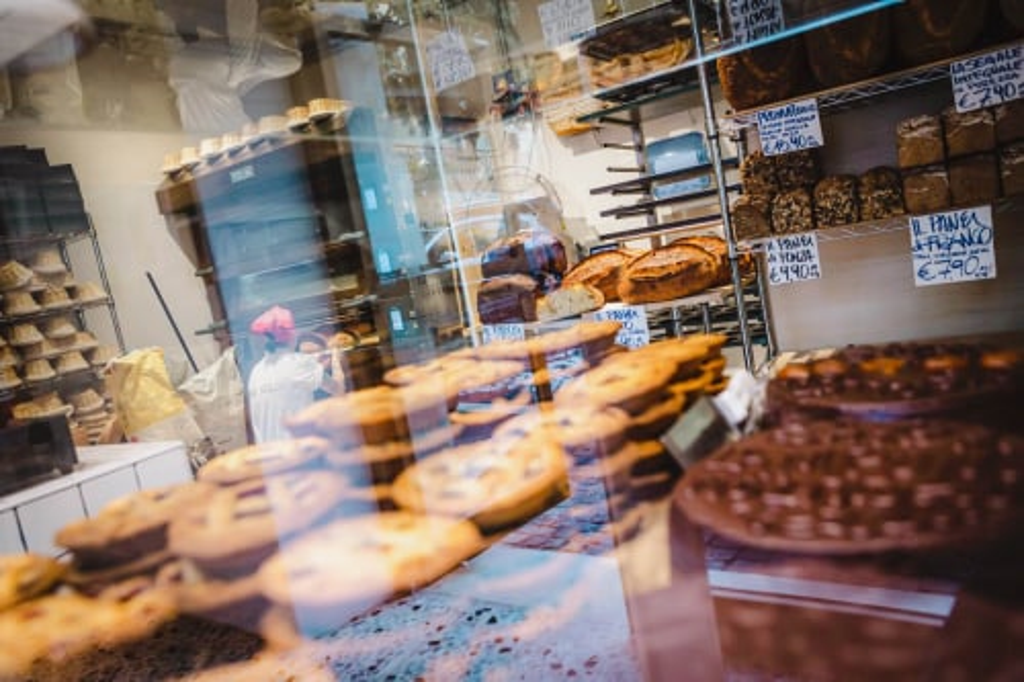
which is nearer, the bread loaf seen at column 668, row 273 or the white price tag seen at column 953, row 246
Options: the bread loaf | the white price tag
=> the white price tag
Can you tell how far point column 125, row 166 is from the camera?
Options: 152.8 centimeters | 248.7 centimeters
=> 152.8 centimeters
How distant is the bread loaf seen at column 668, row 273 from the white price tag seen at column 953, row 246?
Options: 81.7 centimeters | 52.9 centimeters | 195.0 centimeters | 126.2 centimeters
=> 81.7 centimeters
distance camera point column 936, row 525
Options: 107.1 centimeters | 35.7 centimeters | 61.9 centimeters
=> 107.1 centimeters
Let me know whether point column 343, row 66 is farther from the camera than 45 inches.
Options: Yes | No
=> Yes
